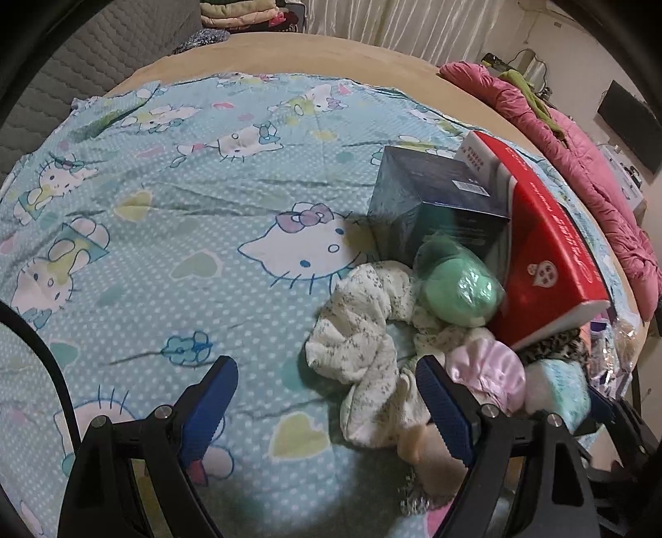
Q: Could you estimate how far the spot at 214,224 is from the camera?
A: Approximately 16.3 centimetres.
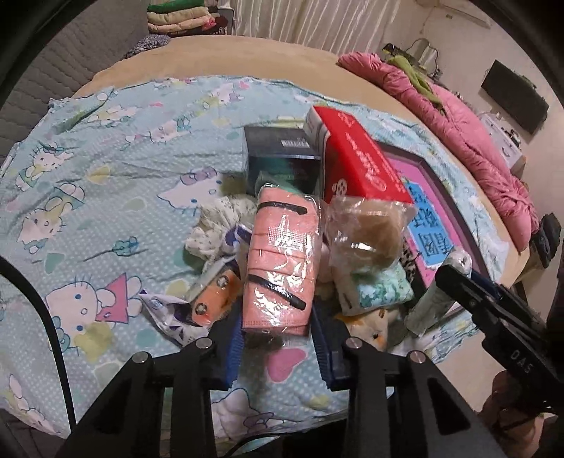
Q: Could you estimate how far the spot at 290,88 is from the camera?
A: Approximately 44.7 centimetres.
